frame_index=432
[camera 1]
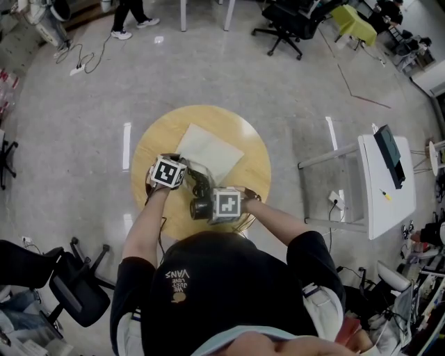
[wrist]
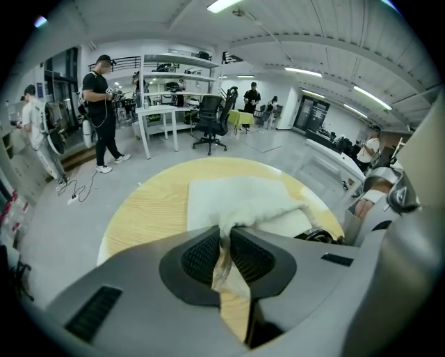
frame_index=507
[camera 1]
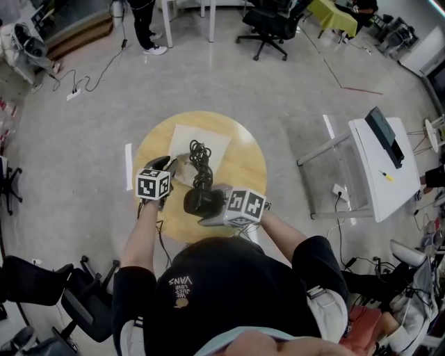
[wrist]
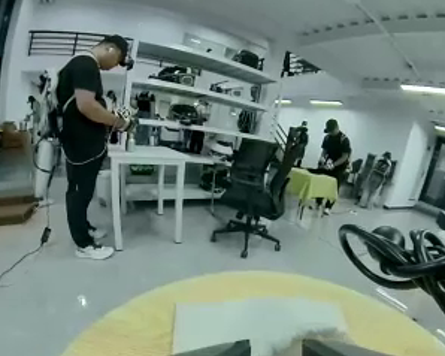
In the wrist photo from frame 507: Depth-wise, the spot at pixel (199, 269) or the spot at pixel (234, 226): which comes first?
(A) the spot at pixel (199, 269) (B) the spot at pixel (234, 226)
(A) the spot at pixel (199, 269)
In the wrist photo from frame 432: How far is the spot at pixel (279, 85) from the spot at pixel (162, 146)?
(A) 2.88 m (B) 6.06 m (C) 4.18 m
(B) 6.06 m
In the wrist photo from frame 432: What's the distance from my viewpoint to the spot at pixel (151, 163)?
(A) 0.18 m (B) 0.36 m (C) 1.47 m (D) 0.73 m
(C) 1.47 m
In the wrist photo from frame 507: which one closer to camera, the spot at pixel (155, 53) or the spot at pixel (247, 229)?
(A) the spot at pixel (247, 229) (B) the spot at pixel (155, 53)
(A) the spot at pixel (247, 229)
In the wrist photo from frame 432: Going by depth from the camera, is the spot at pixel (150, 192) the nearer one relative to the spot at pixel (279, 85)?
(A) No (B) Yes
(B) Yes
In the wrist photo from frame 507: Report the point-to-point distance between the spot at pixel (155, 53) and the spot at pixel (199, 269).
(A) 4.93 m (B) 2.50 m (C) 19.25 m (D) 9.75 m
(B) 2.50 m
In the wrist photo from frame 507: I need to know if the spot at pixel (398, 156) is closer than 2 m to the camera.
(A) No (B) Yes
(A) No
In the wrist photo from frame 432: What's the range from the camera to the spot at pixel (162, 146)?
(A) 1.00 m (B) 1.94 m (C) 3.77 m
(B) 1.94 m
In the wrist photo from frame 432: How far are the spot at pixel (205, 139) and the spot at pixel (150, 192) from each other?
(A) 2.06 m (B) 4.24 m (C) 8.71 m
(A) 2.06 m
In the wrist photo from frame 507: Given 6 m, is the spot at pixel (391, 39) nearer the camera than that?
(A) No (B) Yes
(B) Yes
